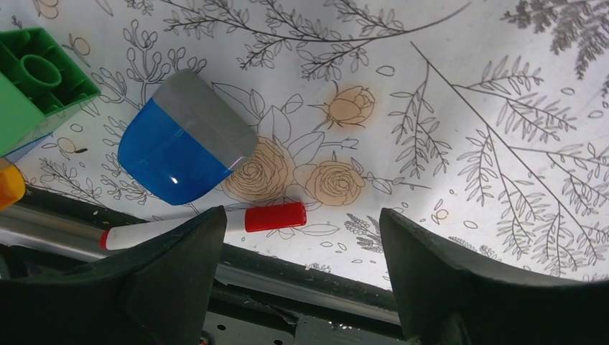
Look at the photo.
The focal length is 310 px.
Along the viewing direction, how far away is point column 47, row 110? 11.8 centimeters
Please tell me the depth of point column 520, row 262 as seen from the camera. 16.7 centimeters
Verify: point column 384, row 325 has smaller depth from the camera than point column 427, row 71. True or false? False
Okay, point column 145, row 258 versus point column 182, row 232: which one's closer to the camera? Point column 145, row 258
distance point column 47, row 110 and point column 384, row 325 22.3 centimeters
How far is point column 248, row 44 from where the picture was taken? 12.3 centimeters
